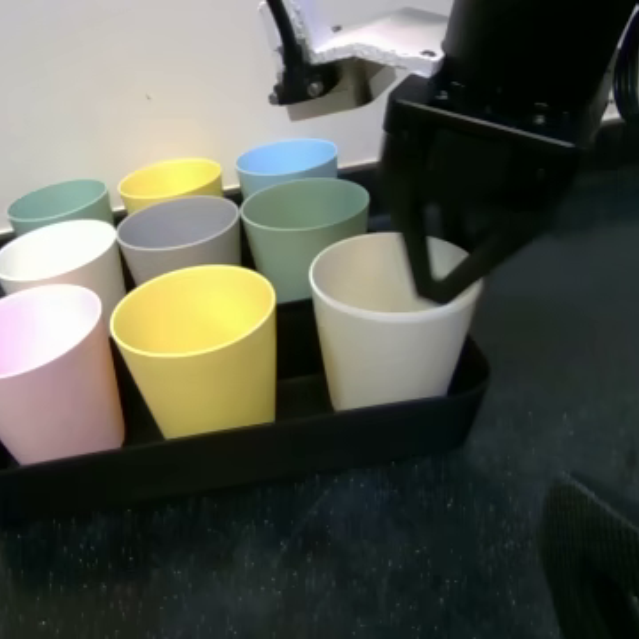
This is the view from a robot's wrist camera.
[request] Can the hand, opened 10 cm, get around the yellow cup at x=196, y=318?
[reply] yep
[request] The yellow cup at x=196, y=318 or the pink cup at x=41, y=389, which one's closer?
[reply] the pink cup
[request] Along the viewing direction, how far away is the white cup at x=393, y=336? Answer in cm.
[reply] 24.1 cm
